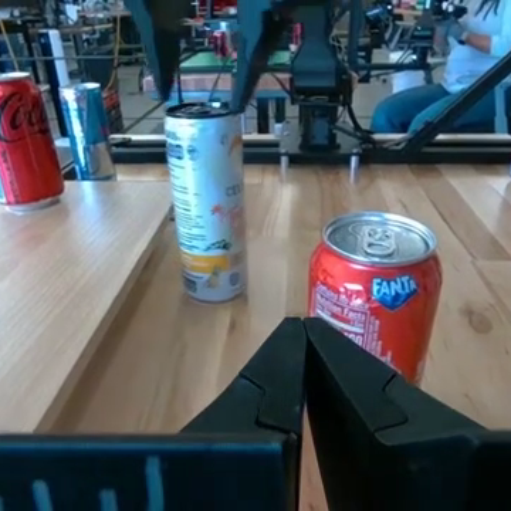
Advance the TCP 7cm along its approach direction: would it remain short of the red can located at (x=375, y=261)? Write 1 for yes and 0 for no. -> 1
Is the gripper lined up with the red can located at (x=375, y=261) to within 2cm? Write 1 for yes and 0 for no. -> 0
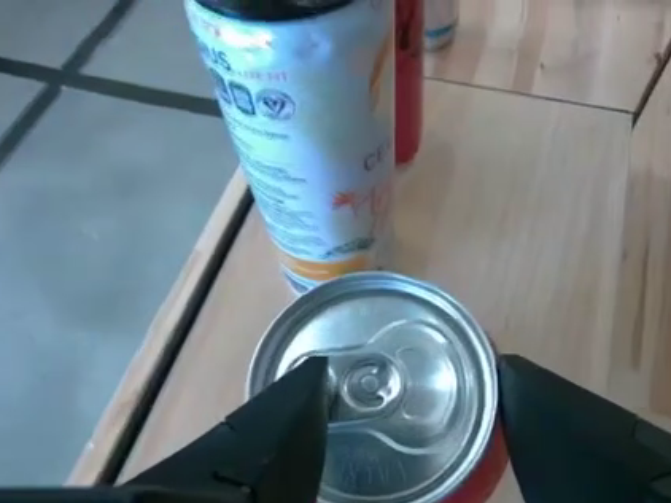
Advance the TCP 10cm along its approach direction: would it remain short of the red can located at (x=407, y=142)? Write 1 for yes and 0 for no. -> 1
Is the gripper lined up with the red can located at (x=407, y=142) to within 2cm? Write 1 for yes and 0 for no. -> 0
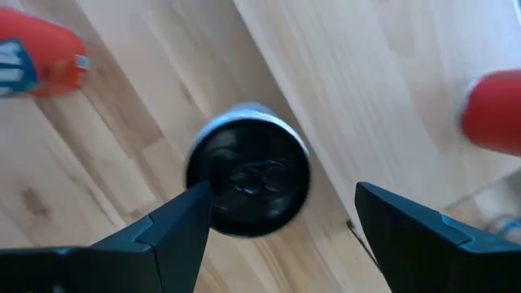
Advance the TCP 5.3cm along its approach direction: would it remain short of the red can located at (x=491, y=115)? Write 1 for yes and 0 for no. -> 1
